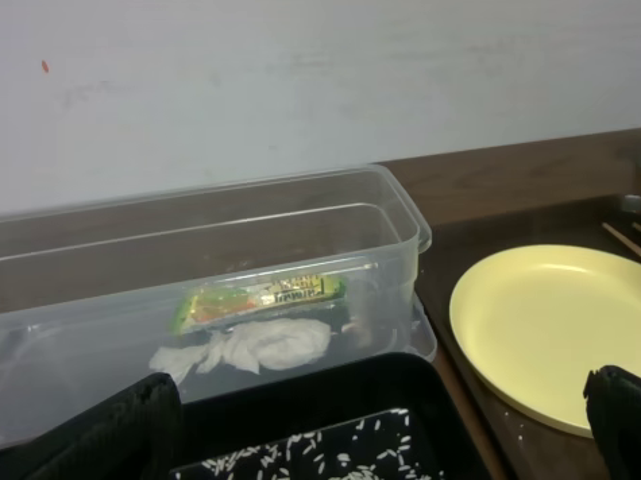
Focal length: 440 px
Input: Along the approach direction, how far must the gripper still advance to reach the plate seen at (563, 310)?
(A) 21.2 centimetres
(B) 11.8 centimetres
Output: A
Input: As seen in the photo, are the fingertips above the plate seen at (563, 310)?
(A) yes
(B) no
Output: B
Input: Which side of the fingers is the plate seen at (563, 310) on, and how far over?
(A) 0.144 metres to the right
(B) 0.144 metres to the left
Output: A
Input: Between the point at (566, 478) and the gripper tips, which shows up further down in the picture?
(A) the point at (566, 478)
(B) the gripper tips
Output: A
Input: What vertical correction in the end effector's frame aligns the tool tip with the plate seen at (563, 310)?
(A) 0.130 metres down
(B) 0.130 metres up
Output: A
